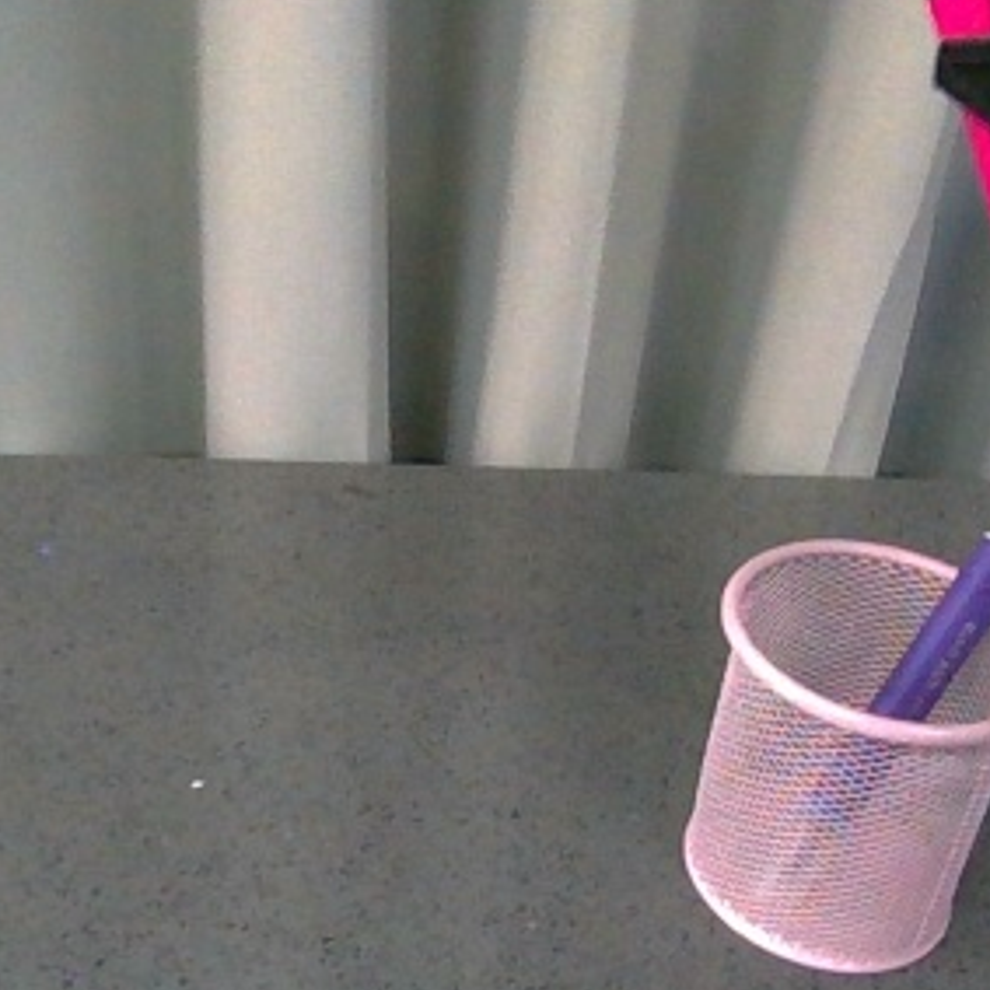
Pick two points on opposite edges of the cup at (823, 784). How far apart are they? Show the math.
Real size ~ 12.5 cm
Edge pixels: (751, 938), (930, 558)
Size in pixels = sqrt((930 - 751)**2 + (938 - 558)**2) = 420 px
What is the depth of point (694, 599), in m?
0.577
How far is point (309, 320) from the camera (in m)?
0.626
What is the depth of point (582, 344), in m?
0.636
